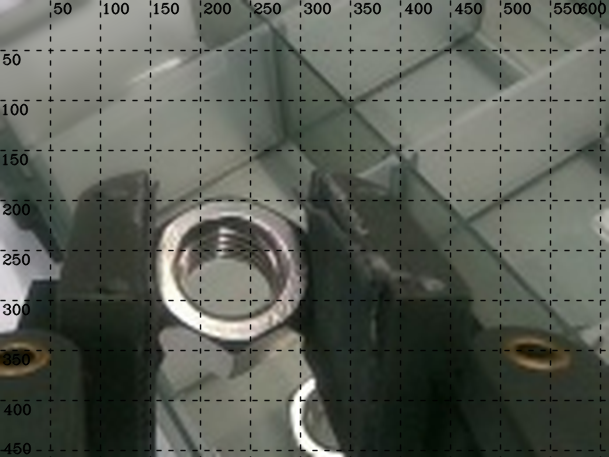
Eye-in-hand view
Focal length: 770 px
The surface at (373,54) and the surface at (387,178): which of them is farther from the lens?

The surface at (373,54) is more distant.

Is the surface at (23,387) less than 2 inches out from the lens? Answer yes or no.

no

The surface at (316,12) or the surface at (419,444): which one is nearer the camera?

The surface at (419,444) is the nearer one.

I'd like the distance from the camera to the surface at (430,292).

About 3.1 inches from the camera.

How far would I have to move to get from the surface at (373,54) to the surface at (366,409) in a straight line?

It comes to 5.7 inches.

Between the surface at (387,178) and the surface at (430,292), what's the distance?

About 3.2 inches.

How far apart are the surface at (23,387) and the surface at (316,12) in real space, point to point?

I'd say 5.5 inches.

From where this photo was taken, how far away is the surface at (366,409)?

I'd estimate 3.2 inches.

